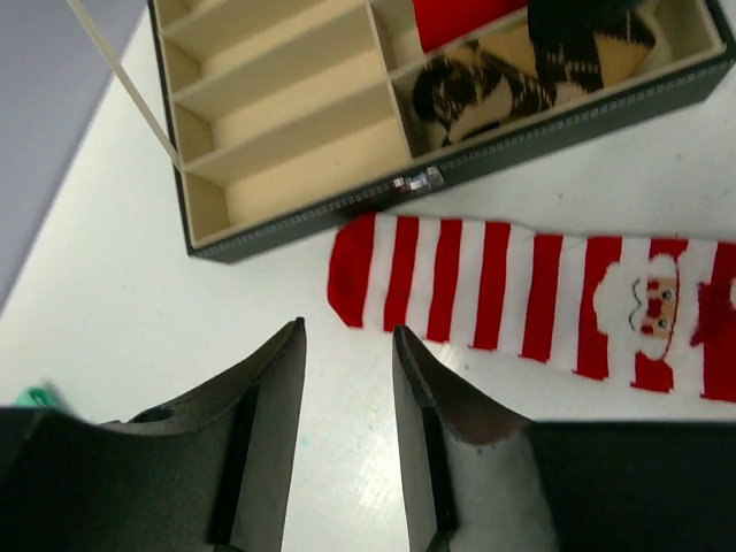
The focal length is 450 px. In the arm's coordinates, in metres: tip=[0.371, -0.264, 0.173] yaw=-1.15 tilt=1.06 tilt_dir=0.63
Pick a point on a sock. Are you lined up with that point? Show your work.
Sock: at (619, 311)
Where the gripper would land, going straight down: (440, 338)
Offset right in the picture ~ 0.105 m
Offset up in the picture ~ 0.017 m
Picture right, in the arm's axes = (cos(yaw), sin(yaw)) = (cos(-1.15), sin(-1.15)) = (0.408, -0.913)
Picture up, in the arm's axes = (-sin(yaw), cos(yaw)) = (0.913, 0.408)
Move = offset right * picture right + offset up * picture up = 0.105 * (0.408, -0.913) + 0.017 * (0.913, 0.408) = (0.058, -0.089) m
Goal = tip + move = (0.371, -0.264) + (0.058, -0.089) = (0.429, -0.353) m
Distance to move = sqrt(0.058**2 + (-0.089)**2) = 0.106 m
Lined up (within 0.02 m)? 0.106 >= 0.02, so no
